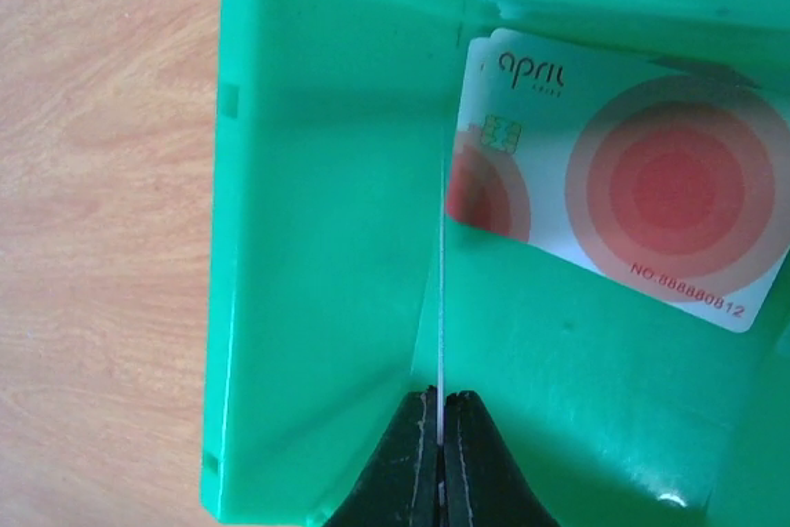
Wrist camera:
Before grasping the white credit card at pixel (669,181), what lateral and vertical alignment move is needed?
right 5.5 cm, then up 2.5 cm
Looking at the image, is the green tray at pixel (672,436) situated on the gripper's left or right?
right
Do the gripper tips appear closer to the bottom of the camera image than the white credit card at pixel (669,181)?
yes
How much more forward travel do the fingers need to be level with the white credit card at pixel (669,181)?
5.1 cm
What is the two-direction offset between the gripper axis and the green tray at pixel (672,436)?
right 6.3 cm, then down 4.3 cm
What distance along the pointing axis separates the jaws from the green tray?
3.6 cm
